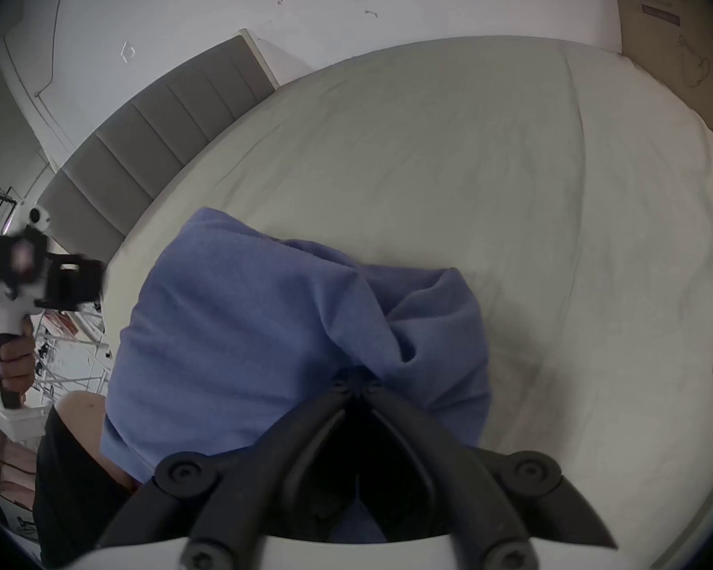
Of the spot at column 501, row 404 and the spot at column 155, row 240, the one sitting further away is the spot at column 155, row 240.
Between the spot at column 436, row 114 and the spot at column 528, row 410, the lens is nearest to the spot at column 528, row 410.
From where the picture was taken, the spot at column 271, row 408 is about 123 mm away.
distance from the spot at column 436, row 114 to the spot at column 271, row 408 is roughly 308 mm
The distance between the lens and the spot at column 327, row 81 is 536 mm.
